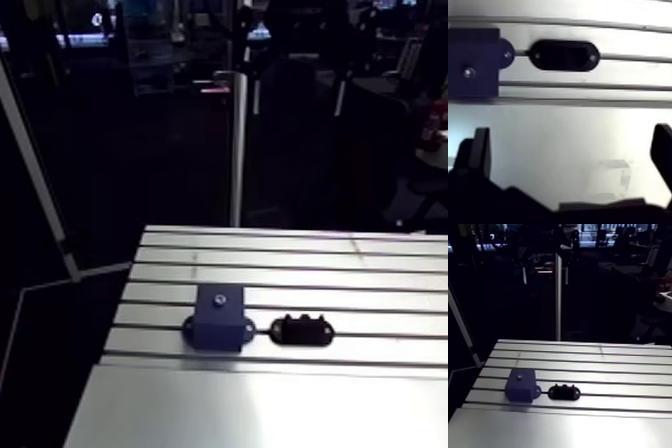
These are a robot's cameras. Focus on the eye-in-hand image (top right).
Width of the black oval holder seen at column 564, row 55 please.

The true width of the black oval holder seen at column 564, row 55 is 43 mm.

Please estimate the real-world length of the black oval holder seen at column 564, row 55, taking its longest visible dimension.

Judging from the image, the black oval holder seen at column 564, row 55 is about 110 mm long.

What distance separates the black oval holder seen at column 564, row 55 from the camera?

The black oval holder seen at column 564, row 55 sits 481 mm from the camera.

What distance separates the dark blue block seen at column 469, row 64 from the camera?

The dark blue block seen at column 469, row 64 is at a depth of 428 mm.

